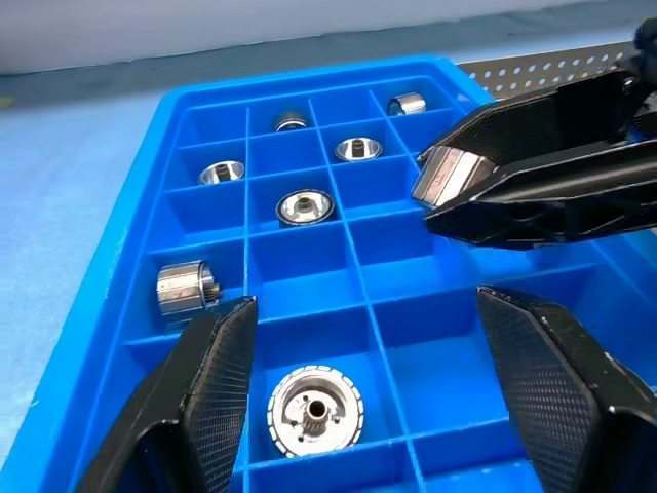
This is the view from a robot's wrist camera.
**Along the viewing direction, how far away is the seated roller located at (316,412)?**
approximately 15.7 cm

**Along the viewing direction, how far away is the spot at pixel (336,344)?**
approximately 18.4 cm

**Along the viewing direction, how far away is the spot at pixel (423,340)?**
approximately 19.4 cm

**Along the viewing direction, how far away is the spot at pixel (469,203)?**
approximately 11.4 cm

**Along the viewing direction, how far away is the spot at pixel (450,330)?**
approximately 19.1 cm

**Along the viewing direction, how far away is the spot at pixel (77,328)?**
approximately 14.5 cm

